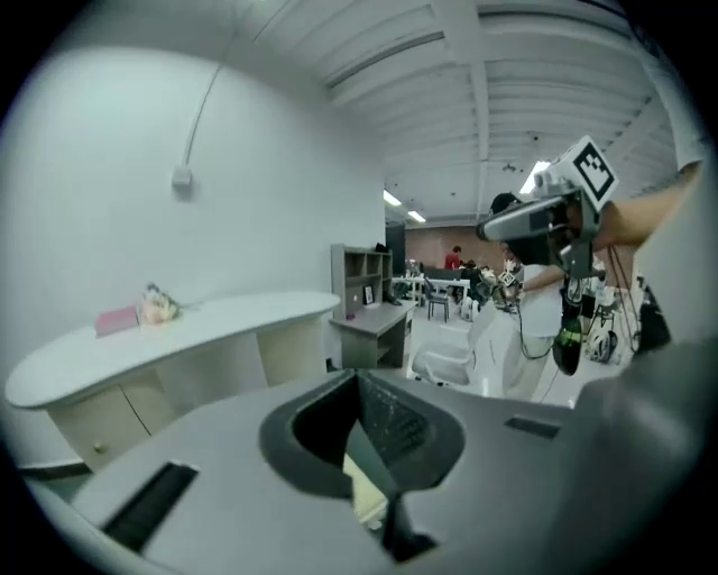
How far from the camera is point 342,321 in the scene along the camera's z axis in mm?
1326

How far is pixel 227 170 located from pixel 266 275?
0.620 metres

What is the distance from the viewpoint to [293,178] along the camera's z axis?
3.173ft

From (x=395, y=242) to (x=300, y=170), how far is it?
165.9cm

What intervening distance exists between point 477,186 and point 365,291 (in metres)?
3.699

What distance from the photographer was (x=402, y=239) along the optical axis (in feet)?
7.638

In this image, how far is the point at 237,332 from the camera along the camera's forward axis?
36.0cm

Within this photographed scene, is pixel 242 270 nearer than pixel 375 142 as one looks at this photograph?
Yes

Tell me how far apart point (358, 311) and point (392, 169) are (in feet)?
8.908

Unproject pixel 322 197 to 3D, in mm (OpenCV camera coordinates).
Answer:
(-284, -694, 1191)

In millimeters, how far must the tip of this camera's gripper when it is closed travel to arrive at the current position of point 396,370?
1902

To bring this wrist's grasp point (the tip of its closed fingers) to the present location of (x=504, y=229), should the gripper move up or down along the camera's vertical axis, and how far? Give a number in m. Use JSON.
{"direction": "up", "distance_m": 0.113}

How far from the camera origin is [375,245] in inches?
74.44

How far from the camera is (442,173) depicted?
2710 mm

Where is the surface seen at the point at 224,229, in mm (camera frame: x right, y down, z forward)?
(-673, -290, 691)

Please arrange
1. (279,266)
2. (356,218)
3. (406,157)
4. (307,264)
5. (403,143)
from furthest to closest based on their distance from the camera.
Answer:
1. (406,157)
2. (403,143)
3. (356,218)
4. (307,264)
5. (279,266)

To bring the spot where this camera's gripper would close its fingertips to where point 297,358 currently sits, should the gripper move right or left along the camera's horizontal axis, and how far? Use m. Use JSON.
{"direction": "left", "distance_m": 0.239}

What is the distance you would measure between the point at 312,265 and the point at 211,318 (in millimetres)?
809

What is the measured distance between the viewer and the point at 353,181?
4.839 feet

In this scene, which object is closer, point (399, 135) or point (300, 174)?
point (300, 174)

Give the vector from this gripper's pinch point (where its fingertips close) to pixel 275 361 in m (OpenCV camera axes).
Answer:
(-0.324, 0.223, 0.457)

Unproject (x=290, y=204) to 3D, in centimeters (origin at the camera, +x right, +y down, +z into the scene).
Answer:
(-44.8, -53.2, 98.1)

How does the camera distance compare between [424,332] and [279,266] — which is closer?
[279,266]

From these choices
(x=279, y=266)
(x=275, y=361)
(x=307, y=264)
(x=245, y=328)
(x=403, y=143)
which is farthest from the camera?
(x=403, y=143)

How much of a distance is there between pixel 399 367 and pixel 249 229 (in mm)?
1877

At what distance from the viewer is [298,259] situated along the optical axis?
109.3 cm

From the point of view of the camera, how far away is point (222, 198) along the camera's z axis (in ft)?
2.132
